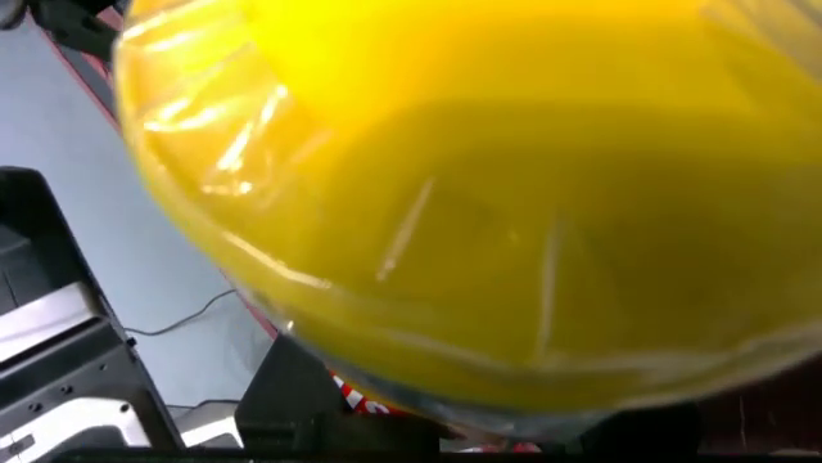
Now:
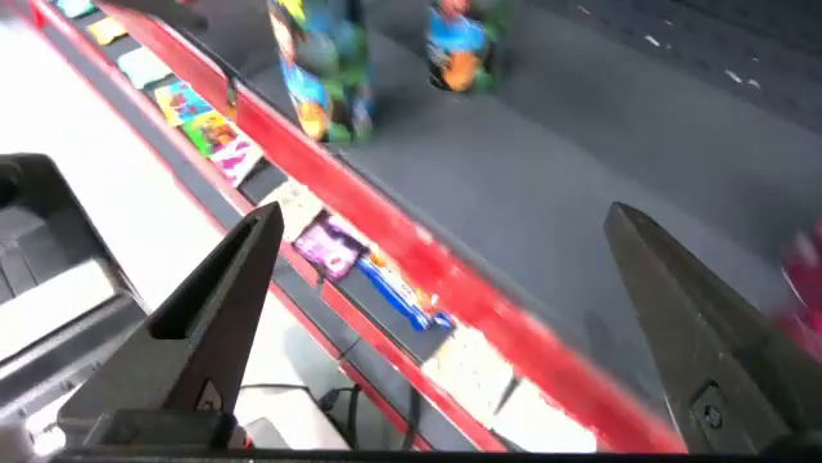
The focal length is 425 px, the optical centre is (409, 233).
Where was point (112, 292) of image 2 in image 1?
[89, 316]
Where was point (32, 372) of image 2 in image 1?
[3, 393]
